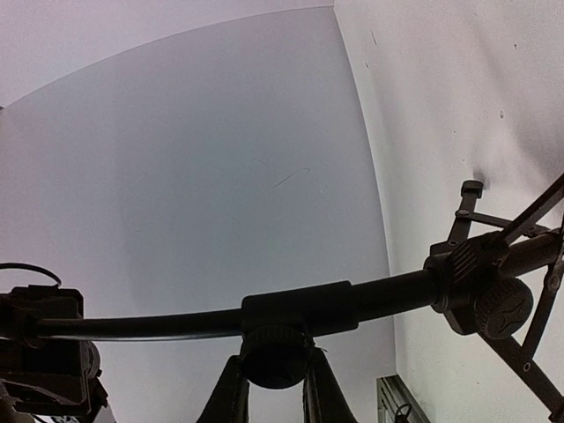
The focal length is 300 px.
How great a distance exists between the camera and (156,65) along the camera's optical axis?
0.555 metres

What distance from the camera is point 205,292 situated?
519 mm

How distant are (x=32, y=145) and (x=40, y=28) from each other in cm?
30.1

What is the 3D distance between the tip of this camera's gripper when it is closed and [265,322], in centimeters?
1.7

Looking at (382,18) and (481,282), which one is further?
(382,18)

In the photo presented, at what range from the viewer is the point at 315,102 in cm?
51.9

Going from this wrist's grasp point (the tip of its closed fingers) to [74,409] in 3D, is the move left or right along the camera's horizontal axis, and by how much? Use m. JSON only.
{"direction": "left", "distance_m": 0.143}

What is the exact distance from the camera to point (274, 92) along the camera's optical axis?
0.527 metres

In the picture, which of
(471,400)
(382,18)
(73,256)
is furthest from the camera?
(73,256)

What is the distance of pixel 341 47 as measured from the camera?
0.522m

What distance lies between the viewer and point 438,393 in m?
0.279

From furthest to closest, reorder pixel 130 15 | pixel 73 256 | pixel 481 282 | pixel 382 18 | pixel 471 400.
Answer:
pixel 73 256, pixel 130 15, pixel 382 18, pixel 471 400, pixel 481 282

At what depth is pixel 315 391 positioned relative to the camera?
68mm

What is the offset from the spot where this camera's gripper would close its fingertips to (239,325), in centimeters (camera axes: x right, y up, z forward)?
(-1.2, 1.3, 0.7)

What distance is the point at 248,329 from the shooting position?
0.093 metres

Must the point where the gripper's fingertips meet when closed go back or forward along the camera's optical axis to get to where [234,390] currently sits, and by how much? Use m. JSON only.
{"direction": "back", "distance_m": 0.024}

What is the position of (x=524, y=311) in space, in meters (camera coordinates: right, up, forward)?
(0.089, -0.035, 0.078)

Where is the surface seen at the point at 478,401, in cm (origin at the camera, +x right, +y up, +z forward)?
(18.0, -16.8, 19.0)

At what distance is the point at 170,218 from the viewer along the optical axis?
0.531 m

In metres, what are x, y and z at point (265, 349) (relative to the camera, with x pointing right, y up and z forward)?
(-0.003, -0.040, 0.082)

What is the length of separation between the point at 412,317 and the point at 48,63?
2.897ft

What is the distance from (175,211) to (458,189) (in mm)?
456

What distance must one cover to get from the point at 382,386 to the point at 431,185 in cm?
40.3

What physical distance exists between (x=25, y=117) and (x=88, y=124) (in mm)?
255

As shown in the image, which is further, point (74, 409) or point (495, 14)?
point (74, 409)

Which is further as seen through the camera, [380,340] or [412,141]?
[380,340]

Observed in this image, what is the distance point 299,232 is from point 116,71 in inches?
20.83
